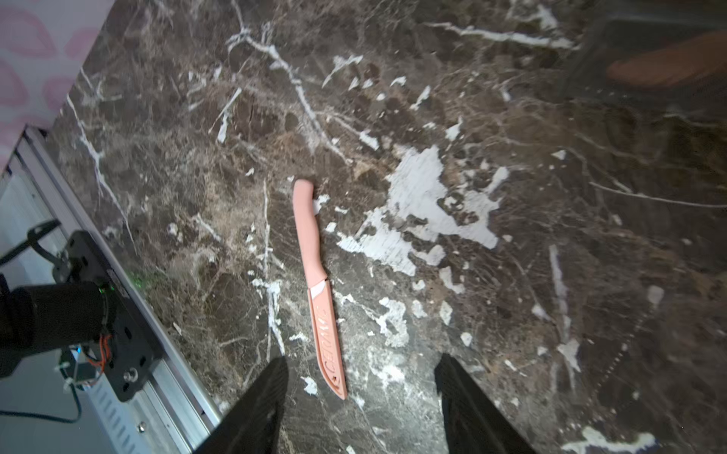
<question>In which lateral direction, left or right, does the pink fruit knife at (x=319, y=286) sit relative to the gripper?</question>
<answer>left</answer>
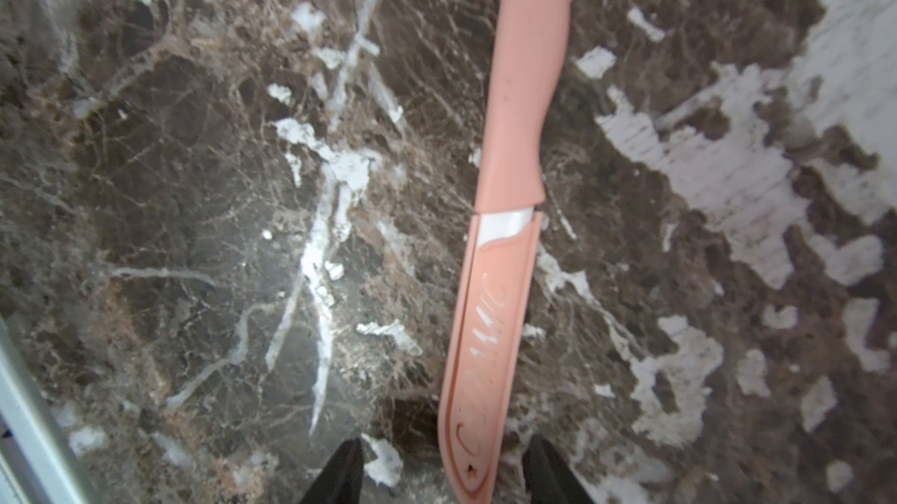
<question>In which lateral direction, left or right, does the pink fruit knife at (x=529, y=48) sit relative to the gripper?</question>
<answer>right</answer>
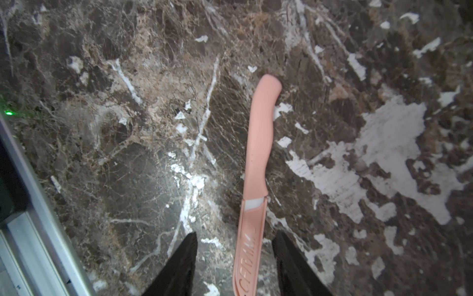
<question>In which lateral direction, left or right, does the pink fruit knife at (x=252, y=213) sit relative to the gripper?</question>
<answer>right</answer>
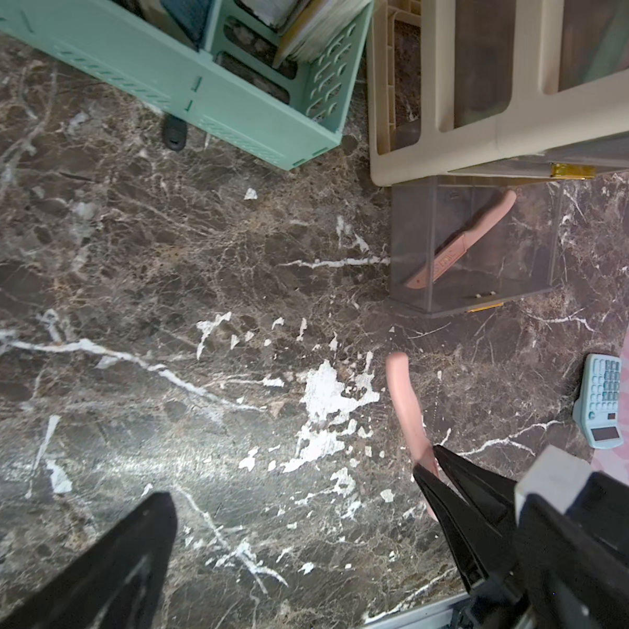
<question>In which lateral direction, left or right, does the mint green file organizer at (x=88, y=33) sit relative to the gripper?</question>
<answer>left</answer>
